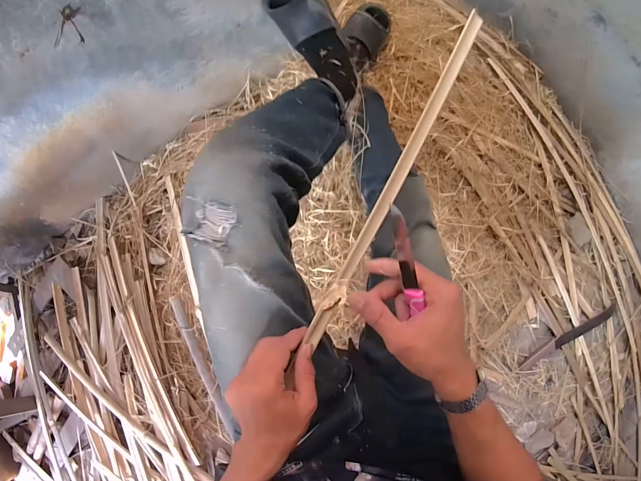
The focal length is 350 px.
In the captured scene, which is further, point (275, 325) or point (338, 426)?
point (338, 426)

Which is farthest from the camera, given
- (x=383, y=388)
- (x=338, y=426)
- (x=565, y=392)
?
(x=565, y=392)

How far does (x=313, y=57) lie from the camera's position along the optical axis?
0.635 meters

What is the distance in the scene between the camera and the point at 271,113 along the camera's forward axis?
426 mm

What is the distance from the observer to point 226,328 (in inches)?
13.29

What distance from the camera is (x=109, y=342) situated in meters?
0.765

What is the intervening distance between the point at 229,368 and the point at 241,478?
0.404 feet

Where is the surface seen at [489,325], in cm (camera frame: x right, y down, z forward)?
(41.7, 20.2, 76.5)

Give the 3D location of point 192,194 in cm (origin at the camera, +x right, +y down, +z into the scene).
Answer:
(-12.5, -4.7, 32.4)

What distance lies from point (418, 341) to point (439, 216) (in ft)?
1.958

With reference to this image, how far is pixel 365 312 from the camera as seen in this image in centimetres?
30.2

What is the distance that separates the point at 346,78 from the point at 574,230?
73.3 centimetres

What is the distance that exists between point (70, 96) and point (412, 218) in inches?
27.77

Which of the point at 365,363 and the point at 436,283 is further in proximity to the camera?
the point at 365,363

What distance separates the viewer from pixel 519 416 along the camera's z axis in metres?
0.729

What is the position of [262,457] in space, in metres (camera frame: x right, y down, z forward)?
(-0.056, 0.214, 0.292)

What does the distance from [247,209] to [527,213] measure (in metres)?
0.787

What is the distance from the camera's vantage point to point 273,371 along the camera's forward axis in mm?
299

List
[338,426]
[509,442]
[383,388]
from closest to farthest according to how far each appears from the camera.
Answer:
[509,442], [338,426], [383,388]

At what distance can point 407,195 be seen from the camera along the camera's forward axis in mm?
564

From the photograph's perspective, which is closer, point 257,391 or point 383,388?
point 257,391

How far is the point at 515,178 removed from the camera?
2.622ft

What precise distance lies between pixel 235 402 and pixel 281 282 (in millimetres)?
134
